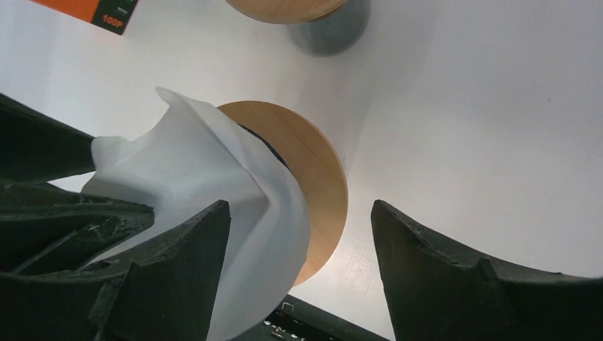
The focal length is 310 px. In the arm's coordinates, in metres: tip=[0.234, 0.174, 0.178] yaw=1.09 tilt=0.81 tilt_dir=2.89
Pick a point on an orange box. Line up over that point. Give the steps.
Orange box: pixel (107, 14)
Going straight down, the gripper lands at: (312, 194)
Offset right in the picture ≈ -0.252 m
Offset up in the picture ≈ 0.164 m
Picture right, in the arm's axes = (cos(yaw), sin(yaw)) = (cos(1.09), sin(1.09)) = (0.462, 0.887)
Picture up, in the arm's axes = (-sin(yaw), cos(yaw)) = (-0.887, 0.462)
Move = offset right × picture right + offset up × picture up = -0.252 × (0.462, 0.887) + 0.164 × (-0.887, 0.462) = (-0.262, -0.148) m
Target = tip + move = (0.234, 0.174) + (-0.262, -0.148) = (-0.028, 0.026) m
Length of the move = √((-0.262)² + (-0.148)²) = 0.301 m
Lined up to begin with (within 0.02 m)? 0.301 ≥ 0.02, so no
